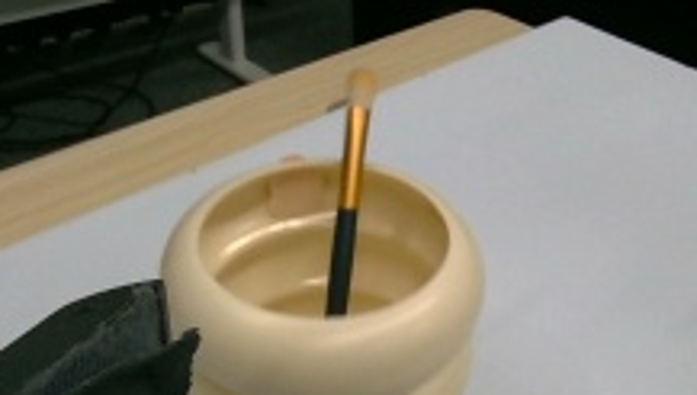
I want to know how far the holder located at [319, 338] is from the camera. 19.4 cm.
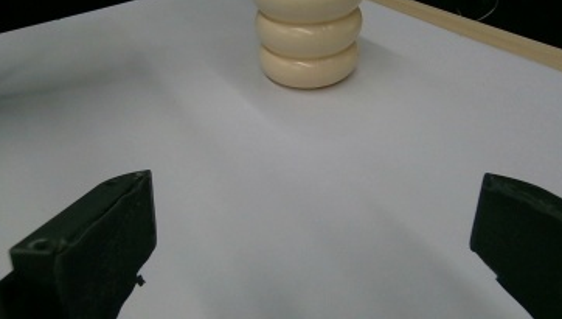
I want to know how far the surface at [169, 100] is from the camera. 33.0 cm.
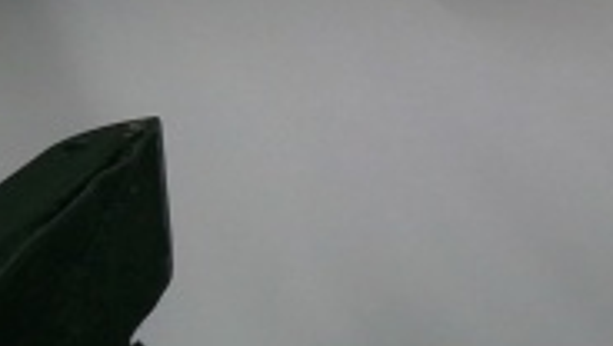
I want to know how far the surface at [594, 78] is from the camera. 24.9 cm.
